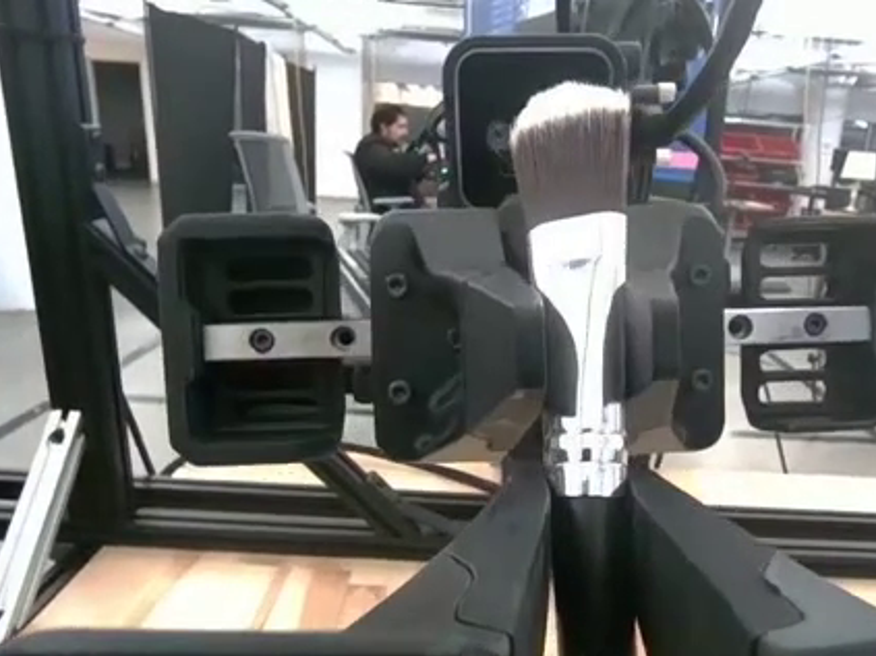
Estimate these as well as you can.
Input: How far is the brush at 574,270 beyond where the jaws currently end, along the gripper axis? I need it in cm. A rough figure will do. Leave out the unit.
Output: 1
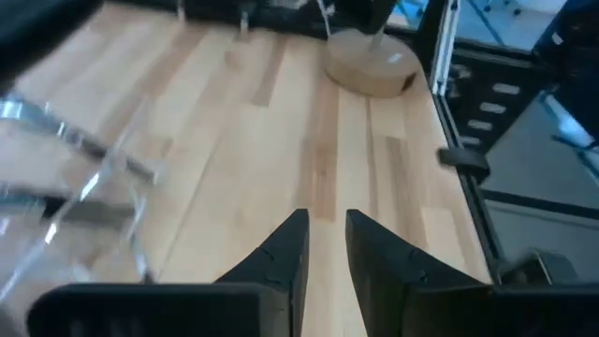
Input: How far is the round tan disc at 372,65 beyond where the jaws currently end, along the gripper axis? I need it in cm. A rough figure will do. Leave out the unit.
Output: 37
